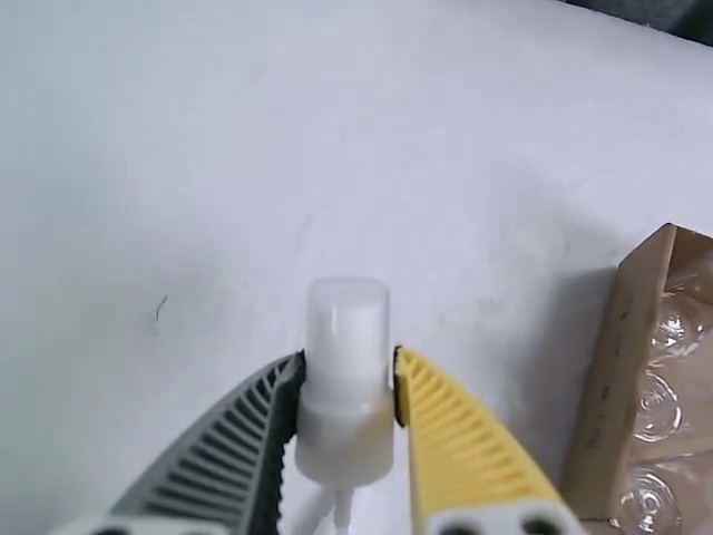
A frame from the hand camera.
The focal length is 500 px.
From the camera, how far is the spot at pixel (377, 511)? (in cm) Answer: Maybe 23.8 centimeters.
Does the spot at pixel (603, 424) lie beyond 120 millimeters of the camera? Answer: yes
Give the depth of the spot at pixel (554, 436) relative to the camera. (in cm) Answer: Roughly 25.6 centimeters from the viewpoint.
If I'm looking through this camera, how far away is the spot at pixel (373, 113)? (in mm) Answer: I'd estimate 334 millimeters.
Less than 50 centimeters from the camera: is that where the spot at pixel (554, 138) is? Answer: yes
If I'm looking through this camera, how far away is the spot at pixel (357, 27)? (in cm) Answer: About 36.5 centimeters.
